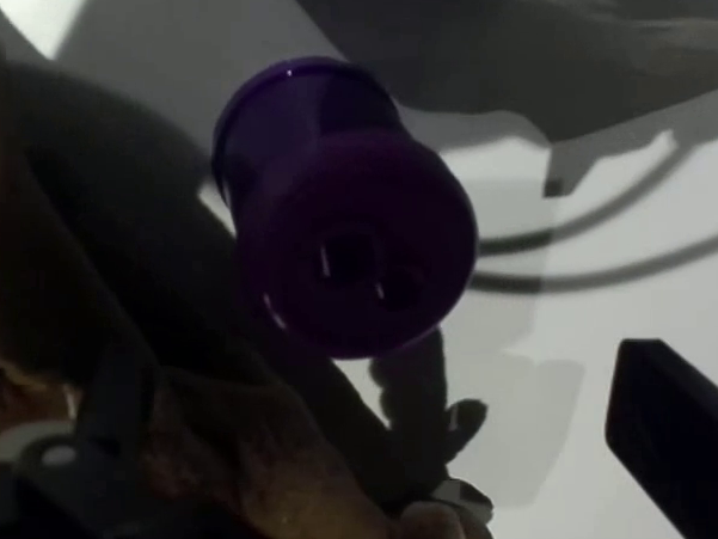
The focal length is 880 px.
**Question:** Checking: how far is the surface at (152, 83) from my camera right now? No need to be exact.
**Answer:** ~19 centimetres

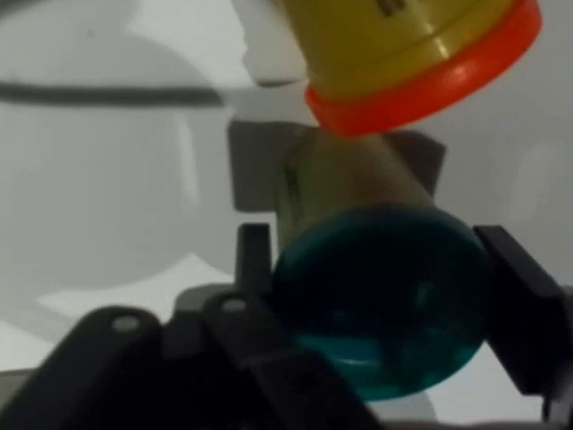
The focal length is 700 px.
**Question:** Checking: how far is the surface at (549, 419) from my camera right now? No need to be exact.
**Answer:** ~13 centimetres

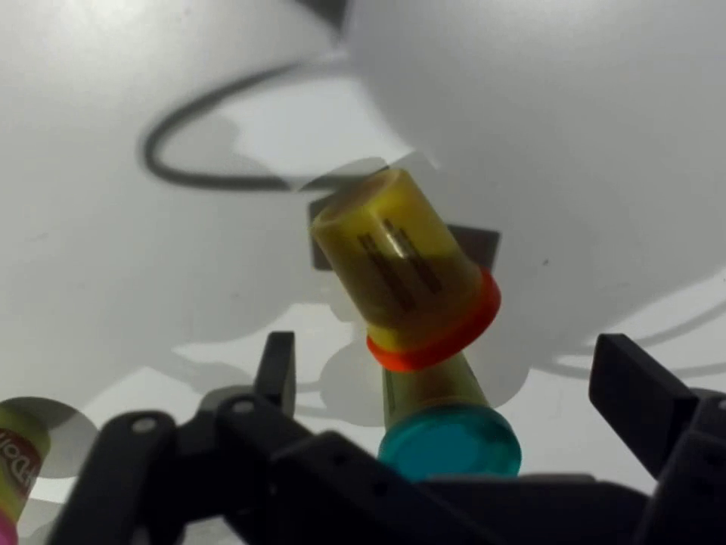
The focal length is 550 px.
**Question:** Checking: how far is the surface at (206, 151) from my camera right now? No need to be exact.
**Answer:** ~19 centimetres

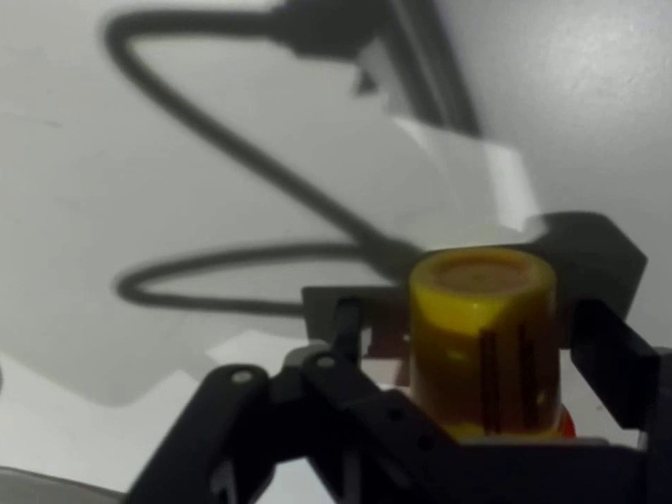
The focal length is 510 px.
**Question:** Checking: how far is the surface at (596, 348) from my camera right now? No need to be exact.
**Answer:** ~14 centimetres

